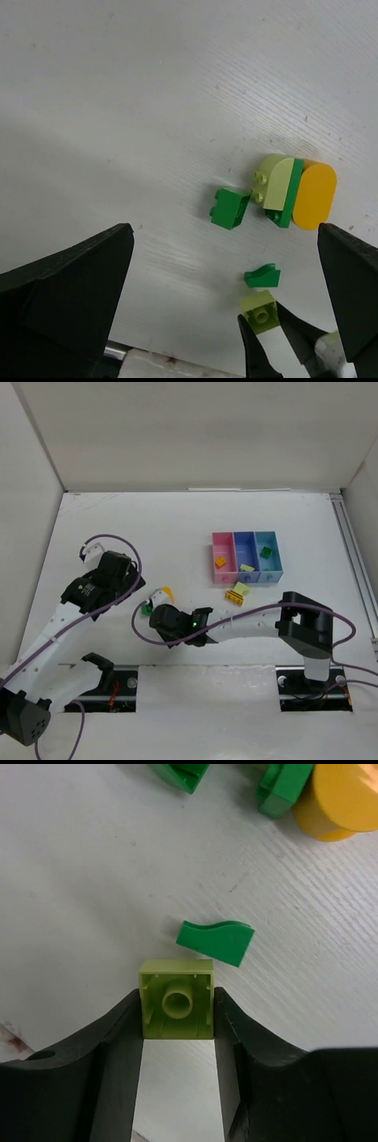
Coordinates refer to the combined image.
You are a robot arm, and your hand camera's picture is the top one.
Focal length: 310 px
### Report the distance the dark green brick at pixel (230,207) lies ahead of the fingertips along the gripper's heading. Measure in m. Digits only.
0.077

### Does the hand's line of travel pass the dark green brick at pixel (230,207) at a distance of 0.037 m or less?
Nope

